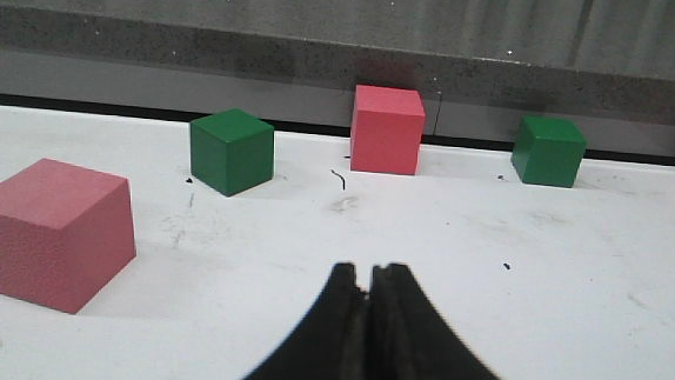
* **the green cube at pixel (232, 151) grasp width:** 2.5 inches.
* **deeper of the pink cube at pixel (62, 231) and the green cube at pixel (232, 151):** The green cube.
